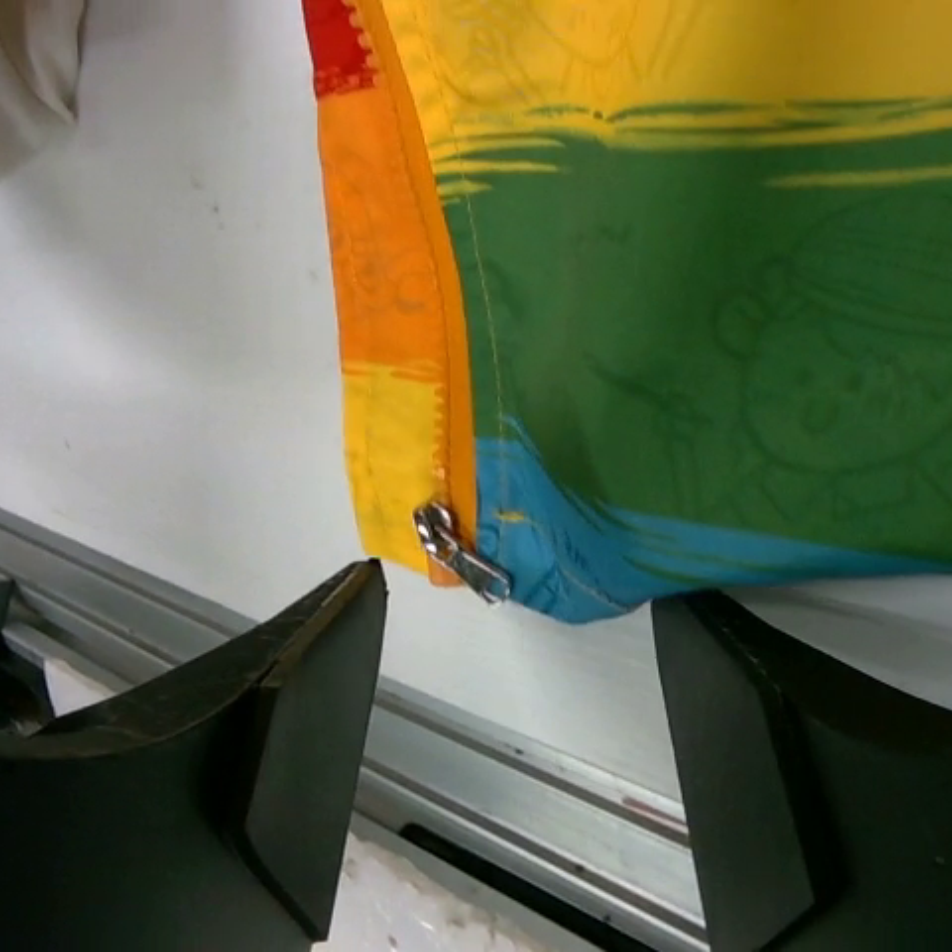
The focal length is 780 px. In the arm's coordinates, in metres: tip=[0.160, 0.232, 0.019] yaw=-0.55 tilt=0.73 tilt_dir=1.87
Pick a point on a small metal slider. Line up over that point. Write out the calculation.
Small metal slider: at (480, 576)
Where the gripper would land: (531, 571)
Error right in the picture ≈ -0.017 m
Error up in the picture ≈ -0.010 m
Picture right, in the arm's axes = (cos(yaw), sin(yaw)) = (cos(-0.55), sin(-0.55)) = (0.853, -0.523)
Picture up, in the arm's axes = (-sin(yaw), cos(yaw)) = (0.523, 0.853)
Move = error right * picture right + error up * picture up = -0.017 * (0.853, -0.523) + (-0.010) * (0.523, 0.853) = (-0.020, 0.000) m
Goal = tip + move = (0.160, 0.232) + (-0.020, 0.000) = (0.140, 0.232) m
Distance to move = sqrt((-0.020)^2 + 0.000^2) = 0.02000 m
Lined up before moving (within 0.02 m)? 0.02000 >= 0.02, so no
